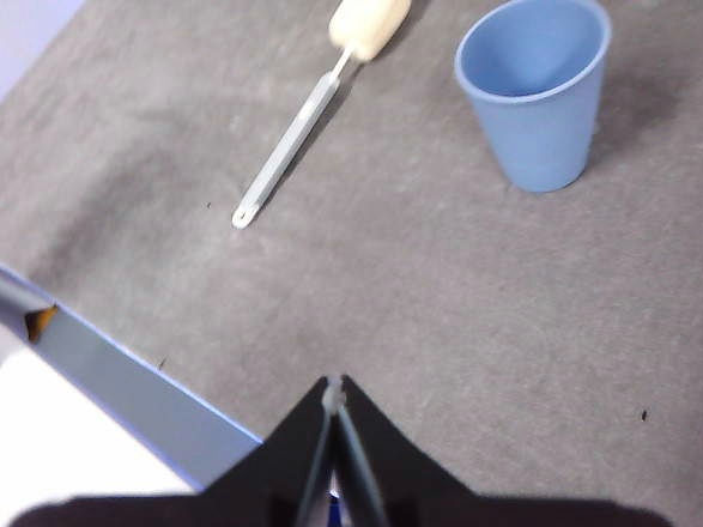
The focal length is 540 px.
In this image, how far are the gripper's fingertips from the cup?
12.0 inches
